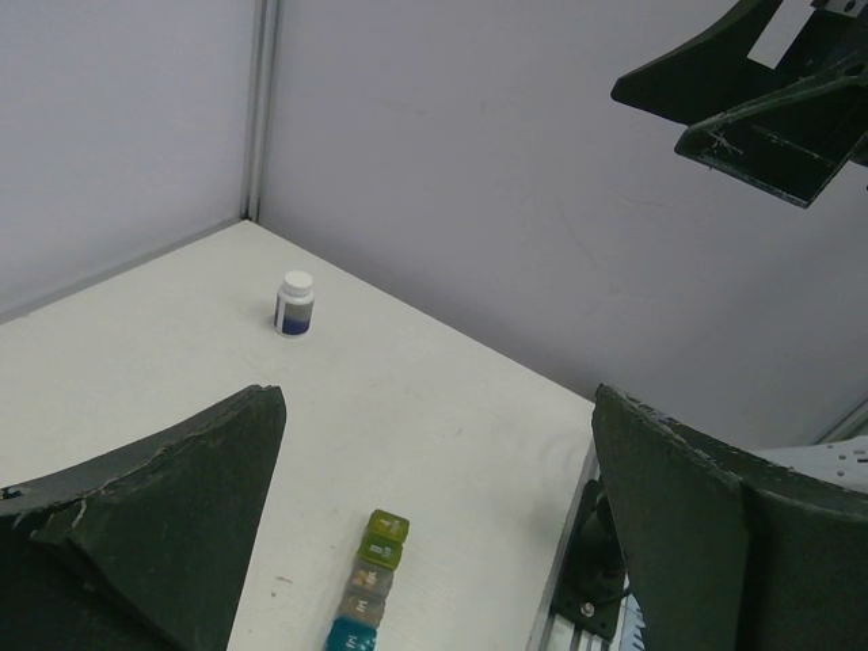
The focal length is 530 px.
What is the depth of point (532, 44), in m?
0.693
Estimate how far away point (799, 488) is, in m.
0.076
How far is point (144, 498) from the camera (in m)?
0.082
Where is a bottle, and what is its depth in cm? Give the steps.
Pixel: (293, 308)
Endpoints: (290, 335), (298, 271)
Apparent size = √((298 - 290)² + (335 - 271)²) = 64 px
Physical size ≈ 9.3 cm
Depth = focal length × physical size / apparent size = 530 × 9.3 / 64 = 77.0 cm
